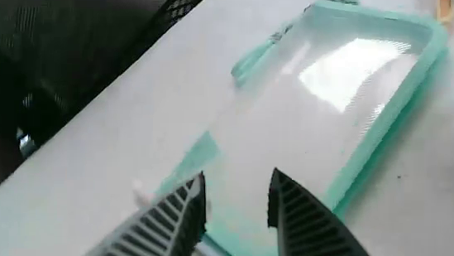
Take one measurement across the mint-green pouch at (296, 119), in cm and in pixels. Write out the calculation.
Physical size: about 21.8 cm
Opposite edges: (215, 241), (372, 9)
Size in pixels = sqrt((372 - 215)^2 + (241 - 9)^2) = 280 px
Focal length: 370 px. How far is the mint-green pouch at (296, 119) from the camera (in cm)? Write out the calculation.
Distance = focal length * physical size / size in pixels = 370 * 21.8 / 280 = 28.8 cm
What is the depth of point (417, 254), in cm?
19.7
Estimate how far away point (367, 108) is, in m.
0.27
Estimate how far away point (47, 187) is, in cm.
41.6
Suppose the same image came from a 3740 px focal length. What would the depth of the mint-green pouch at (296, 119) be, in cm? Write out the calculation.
Distance = focal length * physical size / size in pixels = 3740 * 21.8 / 280 = 291.2 cm
